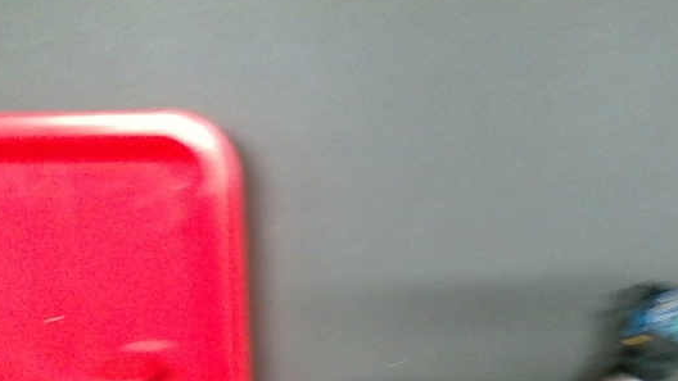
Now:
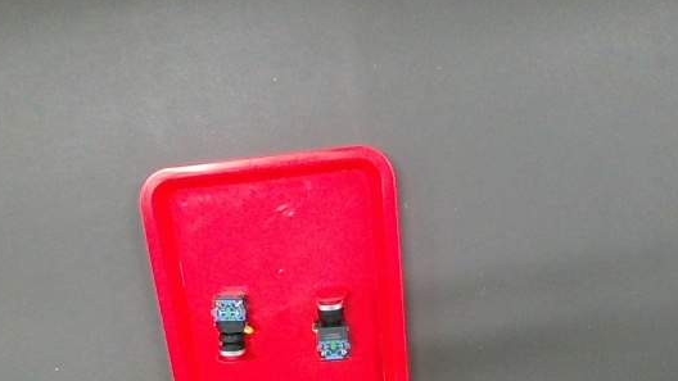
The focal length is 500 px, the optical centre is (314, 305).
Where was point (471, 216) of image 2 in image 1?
[386, 260]
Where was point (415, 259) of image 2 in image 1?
[284, 324]
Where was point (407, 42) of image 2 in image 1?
out of view
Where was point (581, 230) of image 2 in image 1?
[576, 305]
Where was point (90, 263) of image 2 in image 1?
out of view
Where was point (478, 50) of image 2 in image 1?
out of view
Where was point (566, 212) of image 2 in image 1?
[554, 271]
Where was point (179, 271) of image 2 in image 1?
out of view
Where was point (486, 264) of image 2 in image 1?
[406, 346]
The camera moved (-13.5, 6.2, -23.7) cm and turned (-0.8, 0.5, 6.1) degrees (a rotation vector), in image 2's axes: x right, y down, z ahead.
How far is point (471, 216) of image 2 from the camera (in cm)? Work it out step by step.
Match in image 1: (386, 260)
Lens distortion: small
Corrected for the turn = (386, 260) rotated by (0.8, -0.5, -6.1) degrees = (376, 246)
Shift in x = 376 - 471 = -95 px
Pixels from centre = 376 - 314 = 62 px
Depth = (focal length * move right - pixels from centre * move ahead) / shift = (500 * (-13.5) - 62 * (-23.7)) / (-95) = (-6750 - (-1469.4)) / (-95) = -5280.6 / (-95) = 55.6 cm
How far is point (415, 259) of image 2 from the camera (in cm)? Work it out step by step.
Match in image 1: (284, 324)
Lens distortion: small
Corrected for the turn = (284, 324) rotated by (0.8, -0.5, -6.1) degrees = (281, 320)
Shift in x = 281 - 415 = -134 px
Pixels from centre = 281 - 314 = -33 px
Depth = (focal length * move right - pixels from centre * move ahead) / shift = (500 * (-13.5) - (-33) * (-23.7)) / (-134) = (-6750 - 782.1) / (-134) = -7532.1 / (-134) = 56.2 cm
